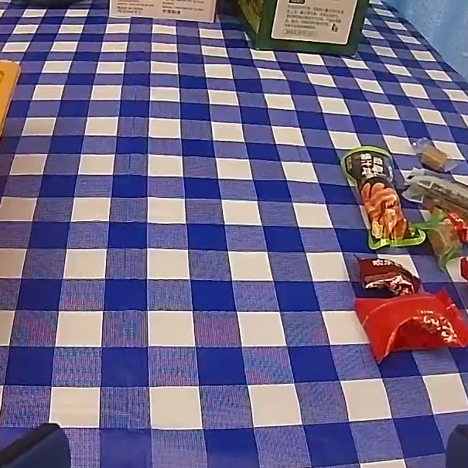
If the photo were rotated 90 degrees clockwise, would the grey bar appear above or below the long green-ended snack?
below
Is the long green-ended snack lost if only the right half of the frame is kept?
no
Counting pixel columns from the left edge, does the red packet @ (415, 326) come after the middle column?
yes
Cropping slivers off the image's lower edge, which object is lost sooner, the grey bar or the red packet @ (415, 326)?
the red packet
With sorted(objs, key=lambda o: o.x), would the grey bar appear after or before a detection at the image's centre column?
after
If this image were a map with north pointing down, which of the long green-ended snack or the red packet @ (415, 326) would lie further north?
the red packet
